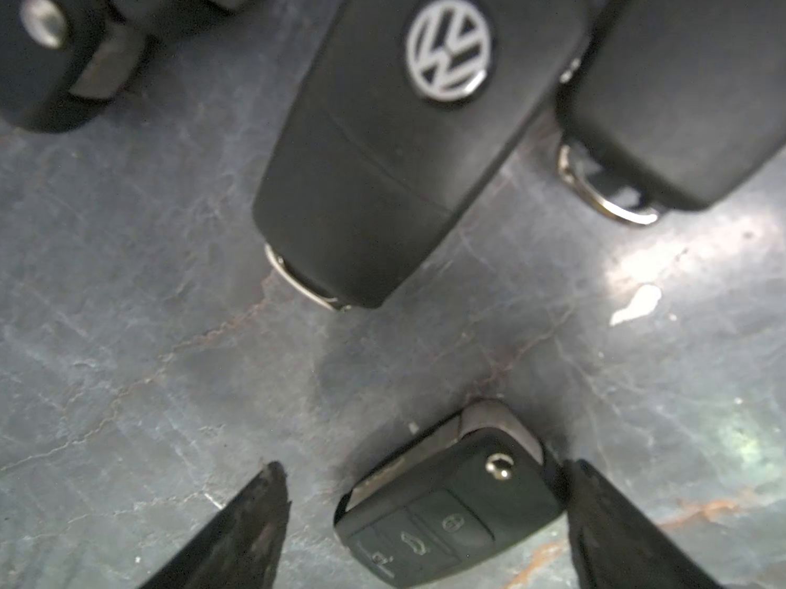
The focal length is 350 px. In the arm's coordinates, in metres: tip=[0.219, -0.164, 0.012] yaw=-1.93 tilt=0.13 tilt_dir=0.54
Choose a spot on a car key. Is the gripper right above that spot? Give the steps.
Car key: at (449, 509)
Spot straight below the gripper: (425, 477)
Offset right in the image ≈ 0.006 m
Offset up in the image ≈ 0.000 m
Image right, in the arm's axes = (cos(yaw), sin(yaw)) = (cos(-1.93), sin(-1.93)) = (-0.352, -0.936)
Image up, in the arm's axes = (-sin(yaw), cos(yaw)) = (0.936, -0.352)
Move = offset right × image right + offset up × image up = 0.006 × (-0.352, -0.936) + 0.000 × (0.936, -0.352) = (-0.002, -0.006) m
New position = tip + move = (0.219, -0.164) + (-0.002, -0.006) = (0.217, -0.170) m
Distance to move = √((-0.002)² + (-0.006)²) = 0.006 m
Lined up (within 0.02 m)? 0.006 < 0.02, so yes
